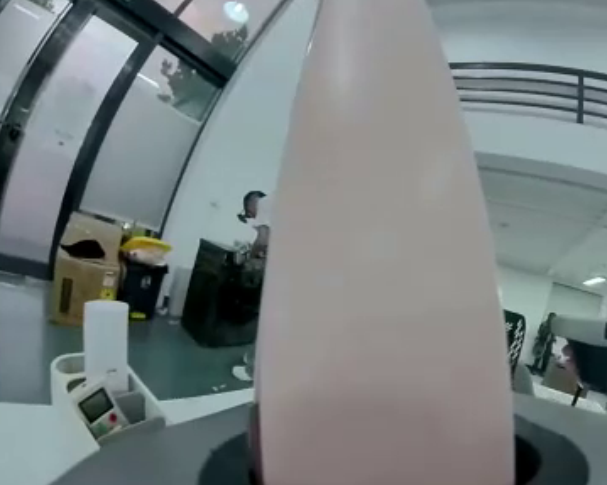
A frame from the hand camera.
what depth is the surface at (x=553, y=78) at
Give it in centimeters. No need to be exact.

154 centimeters

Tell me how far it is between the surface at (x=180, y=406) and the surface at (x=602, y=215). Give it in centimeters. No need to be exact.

396 centimeters

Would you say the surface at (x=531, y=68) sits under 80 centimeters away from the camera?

no

